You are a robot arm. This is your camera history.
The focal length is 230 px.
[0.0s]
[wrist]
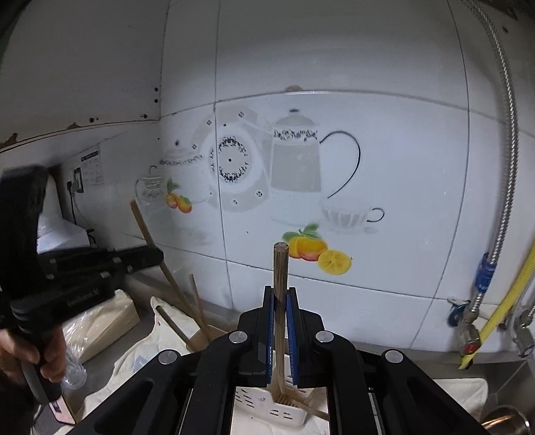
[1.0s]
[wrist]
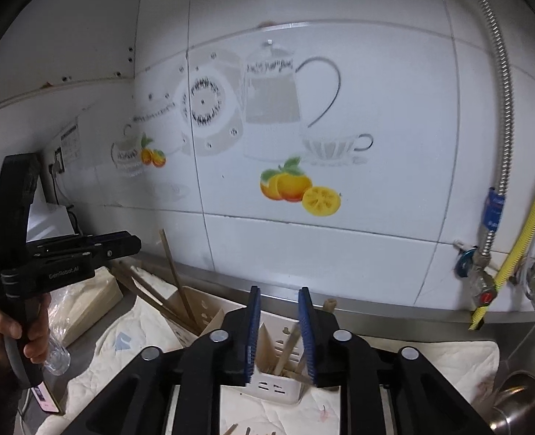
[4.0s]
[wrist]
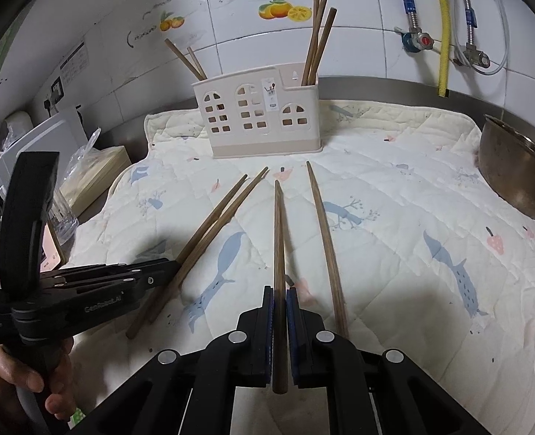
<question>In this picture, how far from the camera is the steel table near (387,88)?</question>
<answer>roughly 33.4cm</answer>
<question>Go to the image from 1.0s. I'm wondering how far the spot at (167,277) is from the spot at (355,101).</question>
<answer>roughly 41.7cm</answer>
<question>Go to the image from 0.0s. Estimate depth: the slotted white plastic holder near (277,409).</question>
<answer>roughly 22.8cm</answer>
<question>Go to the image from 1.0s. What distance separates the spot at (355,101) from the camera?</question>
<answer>roughly 20.2cm</answer>
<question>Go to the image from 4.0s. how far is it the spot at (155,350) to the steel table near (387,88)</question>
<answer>roughly 50.7cm</answer>
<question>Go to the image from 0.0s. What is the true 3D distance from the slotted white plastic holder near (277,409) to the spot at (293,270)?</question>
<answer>roughly 21.0cm</answer>
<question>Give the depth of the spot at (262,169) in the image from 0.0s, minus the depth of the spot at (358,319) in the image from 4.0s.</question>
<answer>16.5cm</answer>
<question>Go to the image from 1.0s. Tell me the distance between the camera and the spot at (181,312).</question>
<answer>roughly 27.8cm</answer>
